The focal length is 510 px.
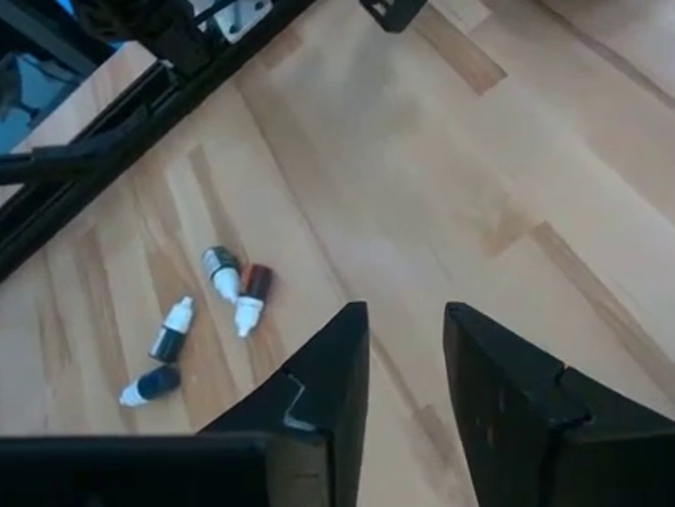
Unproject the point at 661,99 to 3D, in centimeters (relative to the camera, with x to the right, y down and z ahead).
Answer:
(17.8, -8.4, 26.7)

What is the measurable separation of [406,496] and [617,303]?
0.478ft

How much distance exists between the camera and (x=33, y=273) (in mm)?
525

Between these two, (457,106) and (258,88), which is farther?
(258,88)

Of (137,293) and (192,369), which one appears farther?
(137,293)

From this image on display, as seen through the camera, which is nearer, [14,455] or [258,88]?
[14,455]

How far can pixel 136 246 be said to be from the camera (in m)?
0.455

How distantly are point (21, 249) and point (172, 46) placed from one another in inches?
10.56

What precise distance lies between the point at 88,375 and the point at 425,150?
322 millimetres

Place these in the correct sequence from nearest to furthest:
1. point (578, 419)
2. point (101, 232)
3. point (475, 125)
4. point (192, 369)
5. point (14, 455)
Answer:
1. point (14, 455)
2. point (578, 419)
3. point (475, 125)
4. point (192, 369)
5. point (101, 232)

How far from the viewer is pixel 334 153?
0.376 metres

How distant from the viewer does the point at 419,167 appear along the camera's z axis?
0.333 m

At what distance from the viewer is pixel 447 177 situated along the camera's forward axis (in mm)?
320

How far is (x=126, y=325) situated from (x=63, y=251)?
141mm

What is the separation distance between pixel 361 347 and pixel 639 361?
20.3cm

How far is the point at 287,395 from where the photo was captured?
6.8 cm

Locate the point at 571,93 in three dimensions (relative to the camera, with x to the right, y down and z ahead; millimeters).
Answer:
(141, -96, 296)

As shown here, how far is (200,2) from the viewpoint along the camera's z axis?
48.6cm

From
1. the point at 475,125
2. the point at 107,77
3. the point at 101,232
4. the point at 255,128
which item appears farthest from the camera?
the point at 107,77

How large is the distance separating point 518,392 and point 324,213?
0.970ft

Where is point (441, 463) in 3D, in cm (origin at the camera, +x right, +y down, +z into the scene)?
(5.4, 10.8, 26.2)

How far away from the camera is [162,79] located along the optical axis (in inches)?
20.12

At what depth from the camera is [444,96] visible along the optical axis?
34.3cm
